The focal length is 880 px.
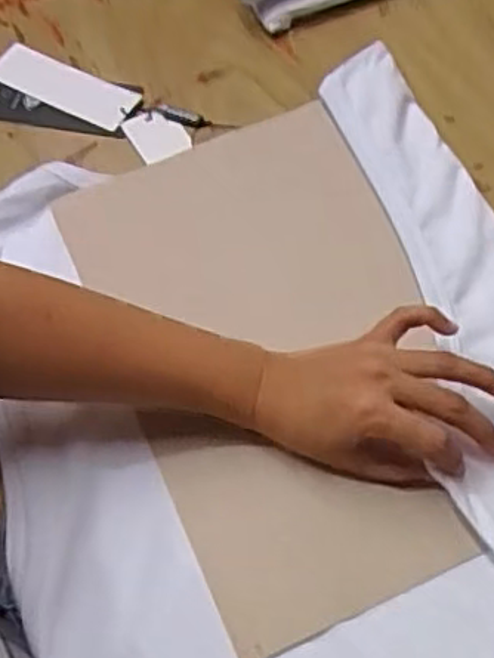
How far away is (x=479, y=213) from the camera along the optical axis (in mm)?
553

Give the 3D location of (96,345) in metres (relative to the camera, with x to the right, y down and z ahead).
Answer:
(-0.077, 0.008, 0.453)

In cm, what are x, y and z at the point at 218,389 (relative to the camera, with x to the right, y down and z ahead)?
(-1.5, 3.2, 46.6)

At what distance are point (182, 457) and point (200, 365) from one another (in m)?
0.06

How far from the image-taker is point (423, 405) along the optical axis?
0.44 meters

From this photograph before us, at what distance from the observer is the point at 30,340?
17.31 inches

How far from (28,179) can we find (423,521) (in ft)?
1.10

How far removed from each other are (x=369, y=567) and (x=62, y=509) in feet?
0.55

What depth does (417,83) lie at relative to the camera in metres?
0.63

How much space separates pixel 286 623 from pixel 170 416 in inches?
5.08

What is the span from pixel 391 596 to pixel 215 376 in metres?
0.14

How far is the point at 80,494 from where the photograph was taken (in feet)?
1.58

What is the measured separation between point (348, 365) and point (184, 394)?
0.09 meters

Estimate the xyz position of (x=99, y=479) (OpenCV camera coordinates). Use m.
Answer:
(-0.081, 0.083, 0.486)

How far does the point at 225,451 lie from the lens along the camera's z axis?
19.26 inches

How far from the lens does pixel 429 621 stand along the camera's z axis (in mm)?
435

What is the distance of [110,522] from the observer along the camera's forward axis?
470mm

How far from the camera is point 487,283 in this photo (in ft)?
1.73
